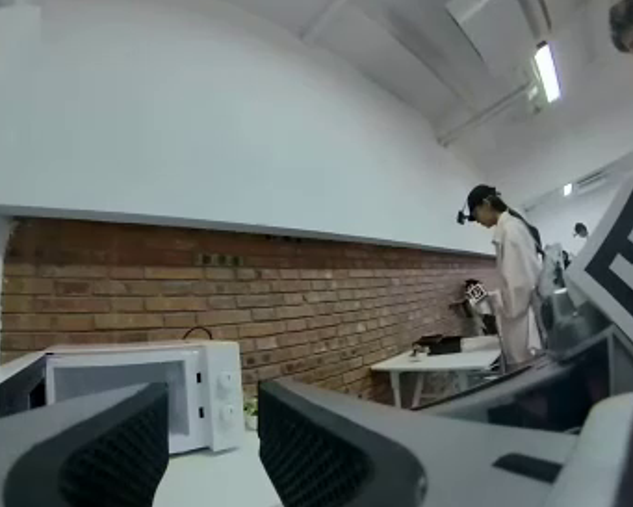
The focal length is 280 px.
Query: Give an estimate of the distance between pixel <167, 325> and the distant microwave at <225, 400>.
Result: 44.4 centimeters.
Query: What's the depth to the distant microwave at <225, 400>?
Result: 54.6 centimeters.
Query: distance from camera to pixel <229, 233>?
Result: 113.7 centimeters.
